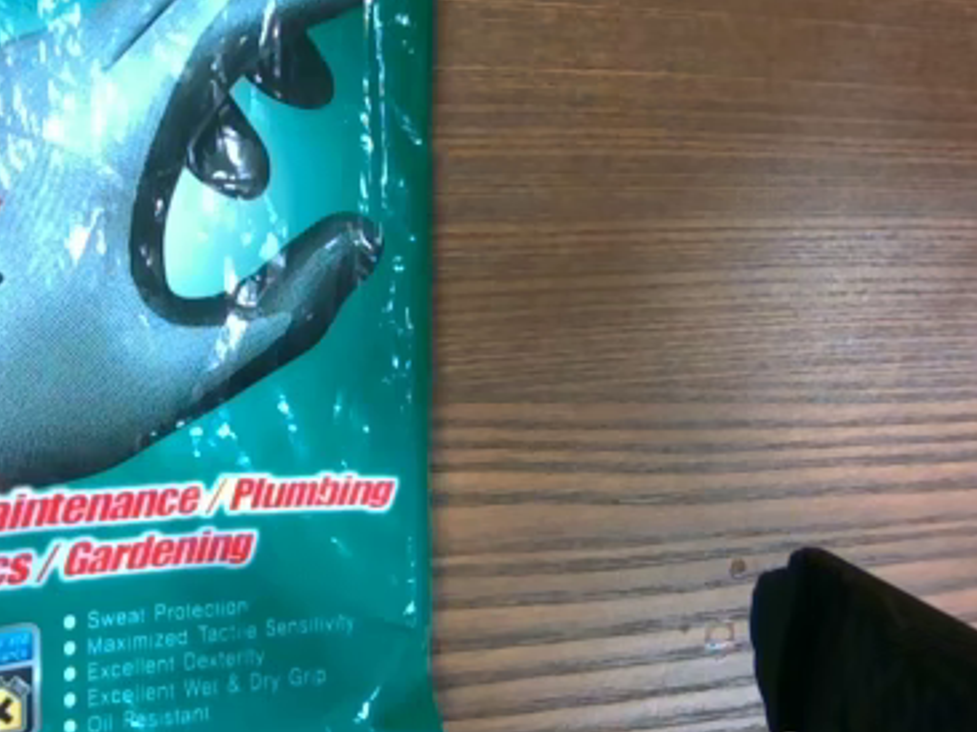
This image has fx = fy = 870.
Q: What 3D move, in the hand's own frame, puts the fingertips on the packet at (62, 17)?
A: left by 5.3 centimetres, then up by 4.8 centimetres, then forward by 8.7 centimetres
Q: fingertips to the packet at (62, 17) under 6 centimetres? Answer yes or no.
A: no
